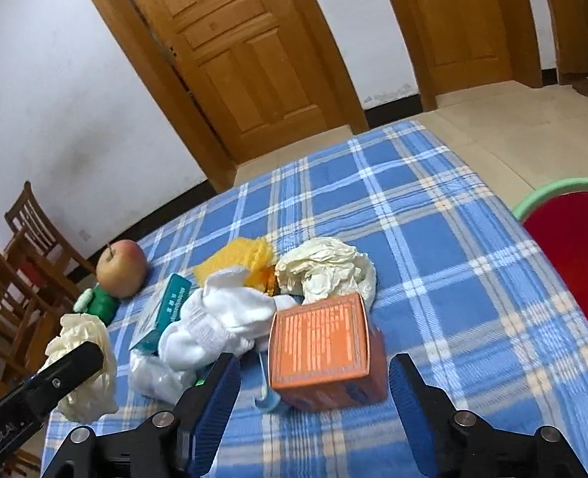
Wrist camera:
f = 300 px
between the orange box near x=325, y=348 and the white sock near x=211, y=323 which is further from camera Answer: the white sock
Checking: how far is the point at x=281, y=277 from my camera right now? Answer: 197 millimetres
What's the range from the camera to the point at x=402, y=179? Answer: 270 millimetres
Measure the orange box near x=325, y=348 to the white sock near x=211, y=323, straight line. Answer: 73 millimetres
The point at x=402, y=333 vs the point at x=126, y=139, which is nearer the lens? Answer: the point at x=402, y=333
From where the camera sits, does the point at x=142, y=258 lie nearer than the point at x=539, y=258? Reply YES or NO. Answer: NO
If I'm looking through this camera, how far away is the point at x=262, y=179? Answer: 393 millimetres
